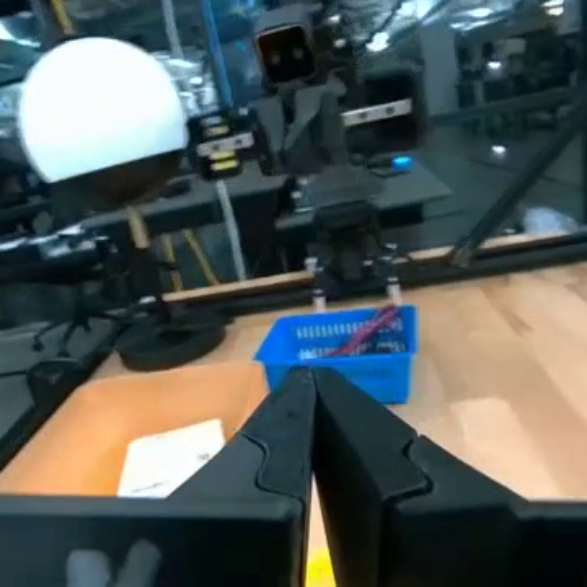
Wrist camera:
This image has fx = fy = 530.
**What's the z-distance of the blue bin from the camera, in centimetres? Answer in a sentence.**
From the lens, the blue bin is about 59.0 centimeters away.

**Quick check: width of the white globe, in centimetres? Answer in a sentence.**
The width of the white globe is 18.4 centimeters.

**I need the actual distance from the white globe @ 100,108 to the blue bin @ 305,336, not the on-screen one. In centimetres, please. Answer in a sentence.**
The estimated distance from the blue bin @ 305,336 to the white globe @ 100,108 is 34.5 centimeters.

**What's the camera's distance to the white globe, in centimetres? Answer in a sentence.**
Along the camera's viewing axis, the white globe is 59.2 centimeters out.

